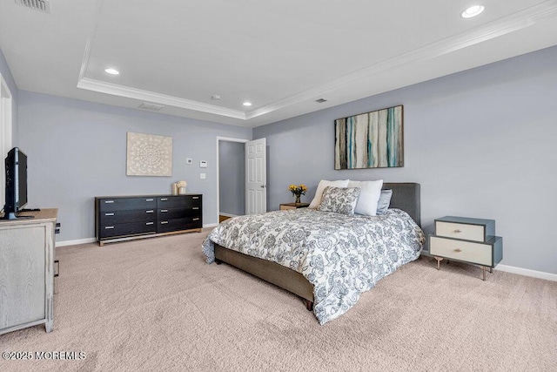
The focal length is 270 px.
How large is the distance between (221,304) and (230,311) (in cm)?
16

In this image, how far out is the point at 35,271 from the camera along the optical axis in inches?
73.2

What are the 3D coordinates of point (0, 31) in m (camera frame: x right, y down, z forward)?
(-2.50, -1.38, 2.43)

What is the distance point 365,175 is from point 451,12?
7.94ft

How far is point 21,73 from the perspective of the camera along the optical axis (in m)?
3.37

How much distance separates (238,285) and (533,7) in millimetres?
3599

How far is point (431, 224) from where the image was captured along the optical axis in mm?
3656

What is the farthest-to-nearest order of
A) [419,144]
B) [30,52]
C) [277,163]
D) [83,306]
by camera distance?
[277,163] → [419,144] → [30,52] → [83,306]

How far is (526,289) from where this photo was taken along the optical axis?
8.41ft

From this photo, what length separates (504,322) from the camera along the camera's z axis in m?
1.99

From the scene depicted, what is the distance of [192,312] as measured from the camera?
2.16m

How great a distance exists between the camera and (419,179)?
376cm

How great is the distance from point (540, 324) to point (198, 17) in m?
3.67

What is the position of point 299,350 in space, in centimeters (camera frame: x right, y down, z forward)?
(13, 102, 168)

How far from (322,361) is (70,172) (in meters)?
4.75

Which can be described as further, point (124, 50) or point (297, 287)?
point (124, 50)

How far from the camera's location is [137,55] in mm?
3145

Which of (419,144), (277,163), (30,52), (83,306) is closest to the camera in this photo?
(83,306)

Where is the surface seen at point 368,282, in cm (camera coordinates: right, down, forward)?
(83, 89, 250)

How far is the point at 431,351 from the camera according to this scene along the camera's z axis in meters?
1.66

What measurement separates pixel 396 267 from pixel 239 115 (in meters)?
4.23

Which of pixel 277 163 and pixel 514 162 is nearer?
pixel 514 162

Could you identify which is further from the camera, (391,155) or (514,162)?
(391,155)
